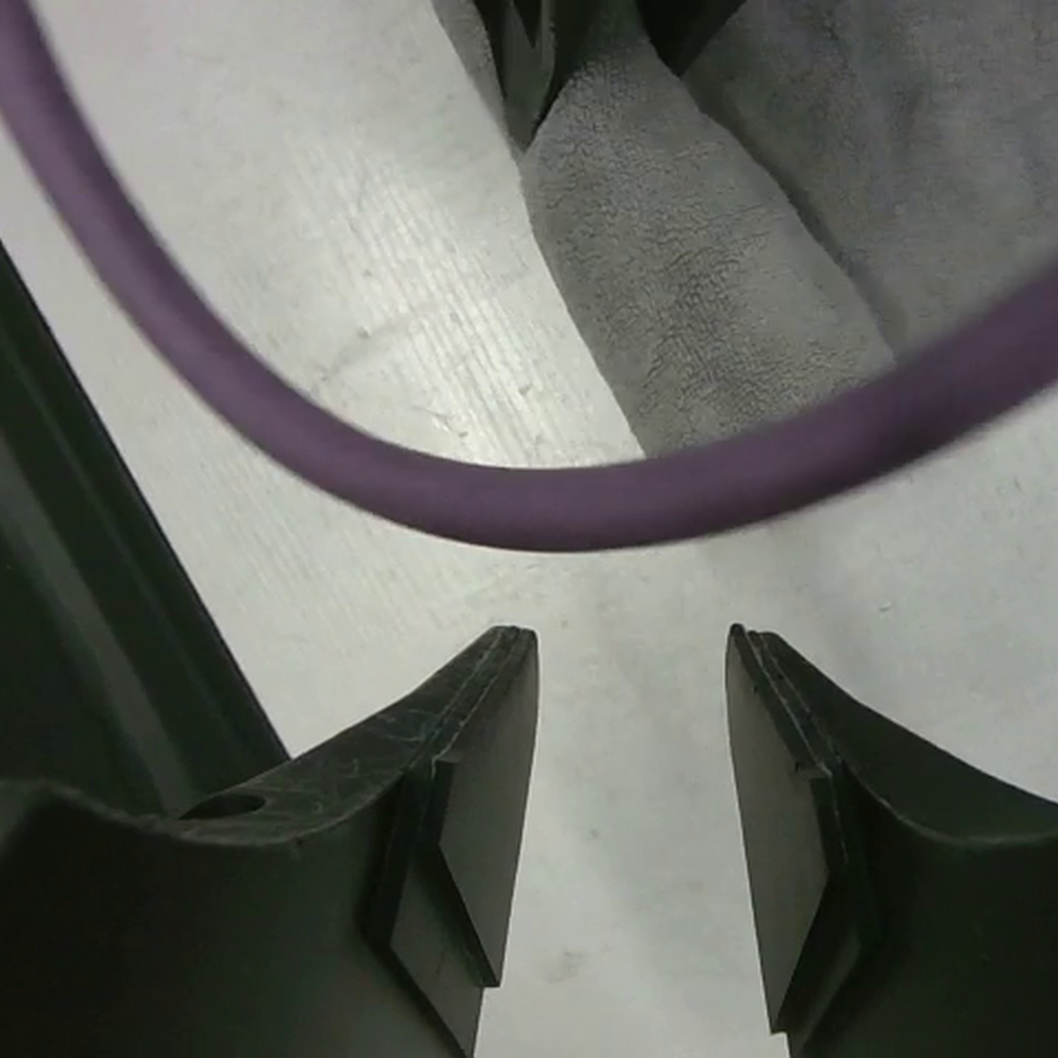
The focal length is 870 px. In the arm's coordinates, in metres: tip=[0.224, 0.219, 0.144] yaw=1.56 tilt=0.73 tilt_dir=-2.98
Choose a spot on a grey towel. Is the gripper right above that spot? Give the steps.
Grey towel: at (761, 225)
Where the gripper would land: (684, 519)
Offset right in the image: about 0.023 m
Offset up in the image: about 0.082 m
Image right, in the arm's axes = (cos(yaw), sin(yaw)) = (cos(1.56), sin(1.56)) = (0.011, 1.000)
Image up, in the arm's axes = (-sin(yaw), cos(yaw)) = (-1.000, 0.011)
Move = offset right * image right + offset up * image up = 0.023 * (0.011, 1.000) + 0.082 * (-1.000, 0.011) = (-0.082, 0.024) m
New position = tip + move = (0.224, 0.219) + (-0.082, 0.024) = (0.142, 0.243) m
Distance to move = sqrt((-0.082)^2 + 0.024^2) = 0.085 m
Lined up (within 0.02 m)? 0.085 >= 0.02, so no
